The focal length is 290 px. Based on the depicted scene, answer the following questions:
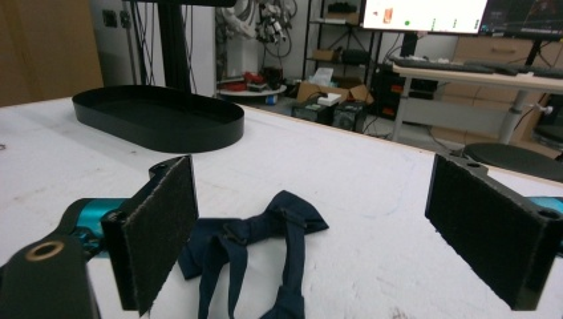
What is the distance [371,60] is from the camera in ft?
9.551

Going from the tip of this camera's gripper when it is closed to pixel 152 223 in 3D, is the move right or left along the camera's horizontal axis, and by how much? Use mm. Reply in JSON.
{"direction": "left", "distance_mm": 41}

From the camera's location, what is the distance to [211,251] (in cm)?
18.4

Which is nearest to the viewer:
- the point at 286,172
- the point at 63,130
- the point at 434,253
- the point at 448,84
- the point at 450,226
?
the point at 450,226

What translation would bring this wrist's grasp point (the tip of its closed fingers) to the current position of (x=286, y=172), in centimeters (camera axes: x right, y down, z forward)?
(-0.3, 0.8, 21.7)

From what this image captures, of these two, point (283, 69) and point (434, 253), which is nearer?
point (434, 253)

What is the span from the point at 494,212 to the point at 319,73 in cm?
288.7

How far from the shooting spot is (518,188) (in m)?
0.327

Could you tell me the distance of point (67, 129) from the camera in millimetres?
405

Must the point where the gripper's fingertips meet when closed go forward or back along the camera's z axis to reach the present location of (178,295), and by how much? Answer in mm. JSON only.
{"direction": "forward", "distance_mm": 62}

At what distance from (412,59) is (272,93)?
1.705m

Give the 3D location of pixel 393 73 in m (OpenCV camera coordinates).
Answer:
(1.049, -0.796, 2.686)

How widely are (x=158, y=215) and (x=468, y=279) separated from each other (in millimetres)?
215

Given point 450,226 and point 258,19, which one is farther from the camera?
point 258,19

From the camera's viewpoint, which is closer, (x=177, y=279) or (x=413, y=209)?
(x=177, y=279)

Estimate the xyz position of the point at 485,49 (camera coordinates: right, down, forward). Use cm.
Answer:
(145.5, -77.9, 204.1)

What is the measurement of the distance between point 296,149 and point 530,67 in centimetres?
165.9

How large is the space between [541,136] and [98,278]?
5.321ft

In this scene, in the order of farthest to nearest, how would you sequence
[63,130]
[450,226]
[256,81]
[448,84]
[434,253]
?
[256,81] → [448,84] → [63,130] → [434,253] → [450,226]

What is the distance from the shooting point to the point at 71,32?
5.381 ft

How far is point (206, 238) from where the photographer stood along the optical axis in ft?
0.665

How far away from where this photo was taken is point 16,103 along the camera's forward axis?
153.4 cm

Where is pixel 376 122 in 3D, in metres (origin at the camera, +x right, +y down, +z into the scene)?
(0.893, -0.339, 2.707)

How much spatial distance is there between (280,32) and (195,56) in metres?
0.995

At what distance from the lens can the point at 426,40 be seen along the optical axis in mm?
2699

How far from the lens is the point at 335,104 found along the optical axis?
6.011ft

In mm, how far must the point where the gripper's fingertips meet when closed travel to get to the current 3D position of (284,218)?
103
